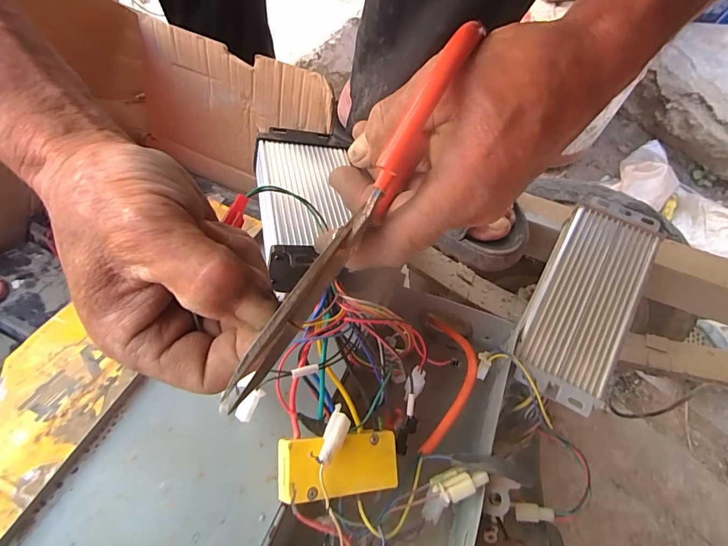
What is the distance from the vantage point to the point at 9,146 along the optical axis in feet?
0.55

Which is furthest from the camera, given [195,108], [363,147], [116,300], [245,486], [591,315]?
[195,108]

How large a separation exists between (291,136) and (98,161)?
0.26m

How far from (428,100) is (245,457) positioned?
0.24 m

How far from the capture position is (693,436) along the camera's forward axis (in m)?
0.87

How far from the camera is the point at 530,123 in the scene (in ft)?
0.57

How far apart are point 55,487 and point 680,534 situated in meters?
1.04

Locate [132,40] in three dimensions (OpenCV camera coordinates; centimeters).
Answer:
(-25.5, -25.6, 45.3)

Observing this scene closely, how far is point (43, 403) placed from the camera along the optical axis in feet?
0.91

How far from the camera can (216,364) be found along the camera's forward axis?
17.0cm

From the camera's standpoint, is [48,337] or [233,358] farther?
[48,337]

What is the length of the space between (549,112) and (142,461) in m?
0.30

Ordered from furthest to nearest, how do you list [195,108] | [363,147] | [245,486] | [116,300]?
1. [195,108]
2. [245,486]
3. [363,147]
4. [116,300]

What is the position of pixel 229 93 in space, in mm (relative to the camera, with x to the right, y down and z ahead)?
(-142, -190, 435)

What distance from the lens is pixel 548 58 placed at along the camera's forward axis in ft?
0.55

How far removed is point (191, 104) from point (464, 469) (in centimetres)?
46.1

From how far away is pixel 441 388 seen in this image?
422 millimetres

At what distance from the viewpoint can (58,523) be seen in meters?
0.24

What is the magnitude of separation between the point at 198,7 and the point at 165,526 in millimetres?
571

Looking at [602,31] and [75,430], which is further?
[75,430]

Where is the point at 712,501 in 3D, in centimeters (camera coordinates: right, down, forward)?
(69.8, 45.7, 82.4)

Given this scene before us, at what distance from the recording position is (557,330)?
0.37m

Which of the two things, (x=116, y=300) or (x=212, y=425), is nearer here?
(x=116, y=300)
